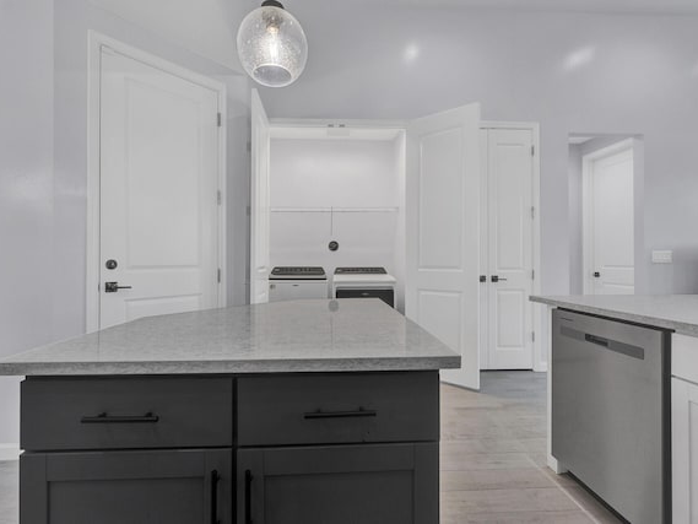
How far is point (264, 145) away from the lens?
3378 mm

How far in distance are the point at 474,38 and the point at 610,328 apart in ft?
10.3

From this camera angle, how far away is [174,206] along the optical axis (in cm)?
282

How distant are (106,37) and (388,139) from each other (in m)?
3.10

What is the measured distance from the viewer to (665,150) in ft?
13.0

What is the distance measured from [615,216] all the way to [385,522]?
5.34 metres

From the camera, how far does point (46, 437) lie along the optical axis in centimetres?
82

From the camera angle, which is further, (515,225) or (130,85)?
(515,225)

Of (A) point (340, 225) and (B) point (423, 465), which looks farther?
(A) point (340, 225)

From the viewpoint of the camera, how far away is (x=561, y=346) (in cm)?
199

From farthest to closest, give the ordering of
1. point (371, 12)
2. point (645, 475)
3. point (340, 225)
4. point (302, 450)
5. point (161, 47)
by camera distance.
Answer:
point (340, 225) > point (371, 12) > point (161, 47) > point (645, 475) > point (302, 450)

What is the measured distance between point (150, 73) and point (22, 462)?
253 centimetres

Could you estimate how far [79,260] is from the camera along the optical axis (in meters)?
2.41

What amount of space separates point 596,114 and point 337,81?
2416mm

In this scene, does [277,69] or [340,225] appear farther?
[340,225]

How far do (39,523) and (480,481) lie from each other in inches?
71.4

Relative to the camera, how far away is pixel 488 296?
12.7ft

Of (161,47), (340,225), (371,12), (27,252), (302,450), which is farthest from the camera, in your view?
(340,225)

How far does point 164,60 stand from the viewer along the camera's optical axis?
271 cm

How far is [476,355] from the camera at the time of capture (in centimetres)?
334

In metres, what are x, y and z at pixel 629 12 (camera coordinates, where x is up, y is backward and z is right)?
(2.31, -3.91, 2.60)

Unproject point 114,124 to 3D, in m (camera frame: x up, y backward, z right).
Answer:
(0.85, -2.54, -1.45)

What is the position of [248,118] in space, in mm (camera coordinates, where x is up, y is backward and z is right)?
(1144, -3289, -803)
